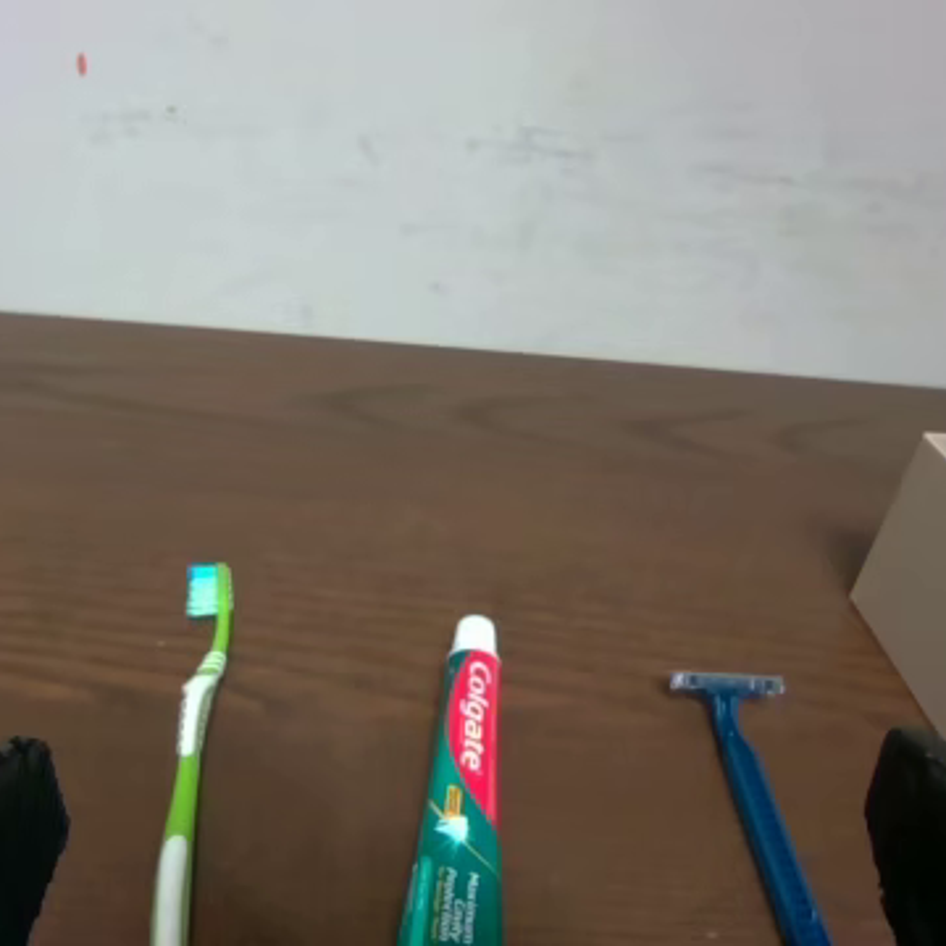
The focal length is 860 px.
In the gripper's forward direction, the gap from the tips to the green toothbrush measures 245 millimeters.
The gripper's remaining advance to be level with the blue razor is 199 millimeters.
Getting the fingertips onto the toothpaste tube requires moving 3 millimeters right, 148 millimeters down and 95 millimeters forward.
The left/right gap between the gripper fingers and the green toothbrush measures 104 millimeters left.
